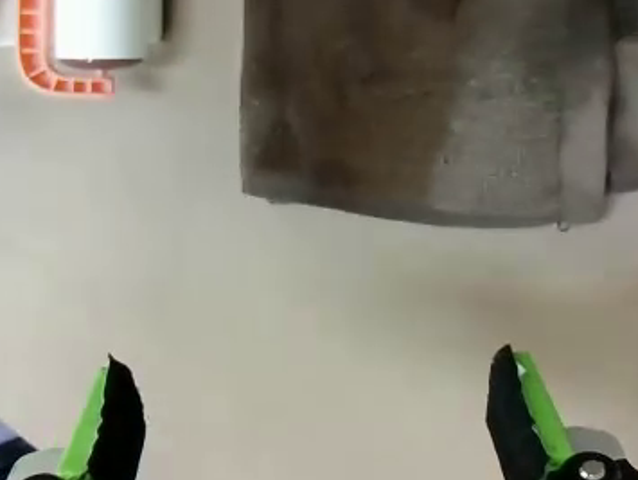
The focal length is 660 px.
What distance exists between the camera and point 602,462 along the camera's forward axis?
0.093 metres

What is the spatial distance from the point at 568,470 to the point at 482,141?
0.522ft

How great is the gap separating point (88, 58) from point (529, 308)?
0.234 metres

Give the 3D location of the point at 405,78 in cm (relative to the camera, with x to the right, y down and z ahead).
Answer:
(3.4, -6.2, 24.7)

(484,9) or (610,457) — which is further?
(484,9)

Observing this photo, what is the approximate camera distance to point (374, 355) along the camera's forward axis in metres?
0.304

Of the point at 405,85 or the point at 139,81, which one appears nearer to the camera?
the point at 405,85

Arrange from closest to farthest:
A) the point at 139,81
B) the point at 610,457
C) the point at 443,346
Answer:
the point at 610,457 < the point at 443,346 < the point at 139,81

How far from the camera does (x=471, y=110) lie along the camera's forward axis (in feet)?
0.764

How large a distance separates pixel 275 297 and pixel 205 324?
0.249ft

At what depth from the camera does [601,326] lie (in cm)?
22.0

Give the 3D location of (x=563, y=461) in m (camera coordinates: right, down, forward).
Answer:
(0.039, 0.036, 0.096)

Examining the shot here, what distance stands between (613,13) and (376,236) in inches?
5.51

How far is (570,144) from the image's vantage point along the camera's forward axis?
0.691 feet

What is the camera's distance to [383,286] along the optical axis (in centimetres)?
29.0

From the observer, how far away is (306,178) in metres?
0.295

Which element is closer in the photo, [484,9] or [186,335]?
[484,9]

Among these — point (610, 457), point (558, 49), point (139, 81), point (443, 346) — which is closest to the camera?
point (610, 457)

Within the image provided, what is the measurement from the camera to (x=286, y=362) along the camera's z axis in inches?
13.80

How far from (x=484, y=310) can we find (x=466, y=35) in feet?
0.349

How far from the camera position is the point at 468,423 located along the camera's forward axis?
27.3 cm

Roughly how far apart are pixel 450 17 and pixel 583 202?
8.1cm

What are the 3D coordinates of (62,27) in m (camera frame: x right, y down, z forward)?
(-0.125, -0.103, 0.292)
